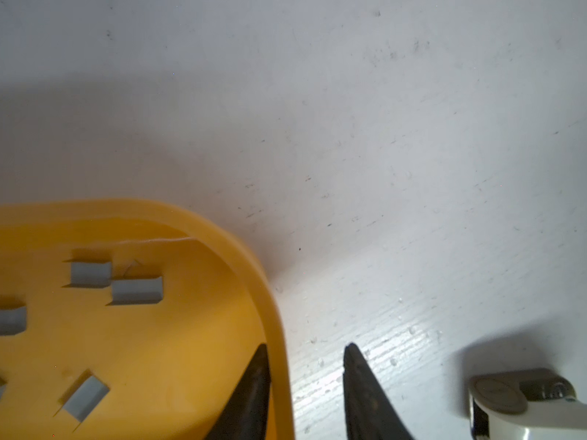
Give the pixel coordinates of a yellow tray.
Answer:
(257, 290)

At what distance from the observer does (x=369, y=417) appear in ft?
0.204

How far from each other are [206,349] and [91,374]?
0.061 meters

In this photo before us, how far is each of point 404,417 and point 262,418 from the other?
4.51 inches

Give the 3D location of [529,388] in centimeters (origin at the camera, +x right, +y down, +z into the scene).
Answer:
(13.3, 8.9, 13.4)

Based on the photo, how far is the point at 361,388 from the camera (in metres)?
0.071

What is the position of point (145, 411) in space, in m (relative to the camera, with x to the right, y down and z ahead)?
(-0.080, 0.097, 0.141)

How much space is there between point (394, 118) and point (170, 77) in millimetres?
125

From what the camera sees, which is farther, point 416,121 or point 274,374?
point 416,121

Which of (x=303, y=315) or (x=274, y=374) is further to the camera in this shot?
(x=303, y=315)

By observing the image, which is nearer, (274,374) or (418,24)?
(274,374)

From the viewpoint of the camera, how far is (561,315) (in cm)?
14.0

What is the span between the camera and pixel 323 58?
136 millimetres

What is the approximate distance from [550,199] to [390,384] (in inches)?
5.45

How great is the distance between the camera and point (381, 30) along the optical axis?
0.135 m

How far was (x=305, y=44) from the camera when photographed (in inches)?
5.34

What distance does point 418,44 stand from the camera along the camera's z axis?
135mm

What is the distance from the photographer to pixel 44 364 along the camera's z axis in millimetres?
139
